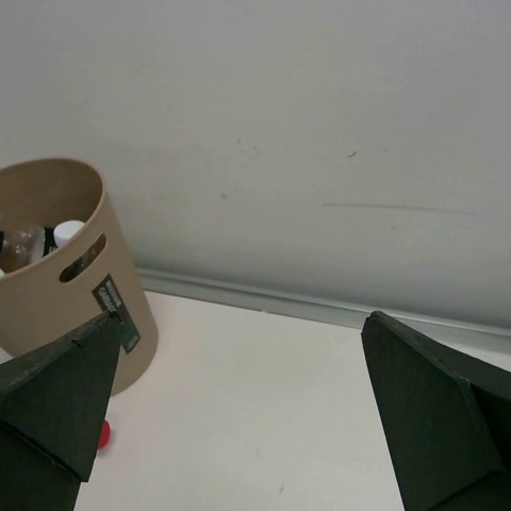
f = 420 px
From the jaws, how far left or right is the bin at pixel [27, 308] in m? Number only. Count right as positive. -0.20
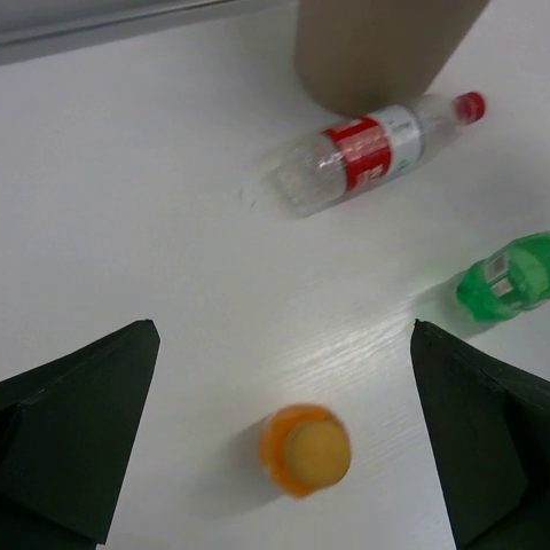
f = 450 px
From the jaws, how far left or right is the orange bottle at pixel [304, 447] in m? Number only. Positive means right. 0.01
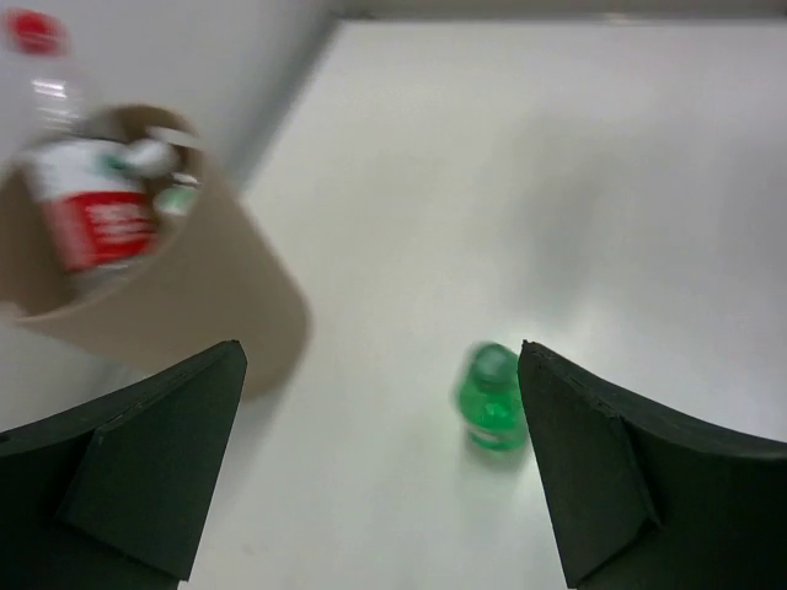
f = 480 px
From the jaws, how far left or right is the bin at pixel [212, 283] in m? Number only. Positive means right. -0.13
